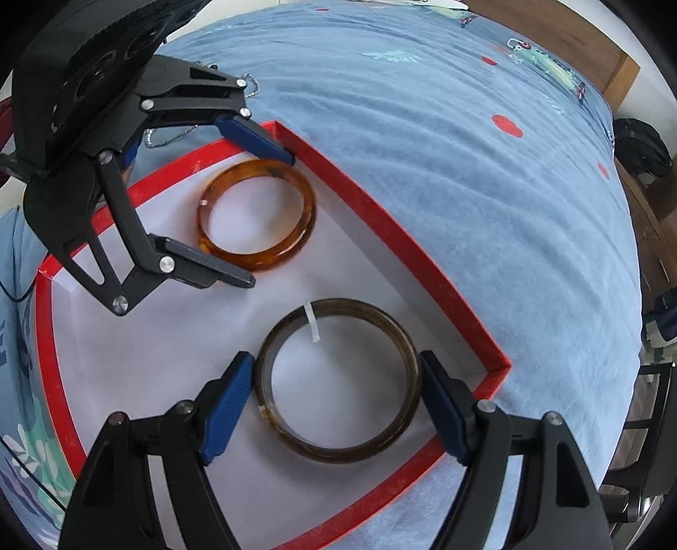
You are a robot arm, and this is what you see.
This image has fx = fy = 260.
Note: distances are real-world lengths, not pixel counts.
Operator: For the log: distance between point column 357, row 281 and point column 365, row 466?
Robot: 9.0cm
Operator: What's the z-distance of point column 134, row 230 from the camera?
Robot: 8.3cm
Operator: From the camera, how far is point column 231, row 207?
Robot: 14.8cm
Operator: Tell which is farther away: point column 133, row 238 or point column 357, row 281.
Robot: point column 357, row 281
Operator: Please tell me the depth of point column 129, row 245 as seen from the camera.
Robot: 8.3cm
Operator: Calculate the distance from point column 231, row 207 to point column 129, row 245.
Robot: 7.6cm
Operator: Please report the distance between the lens and point column 365, row 466.
Robot: 9.6cm
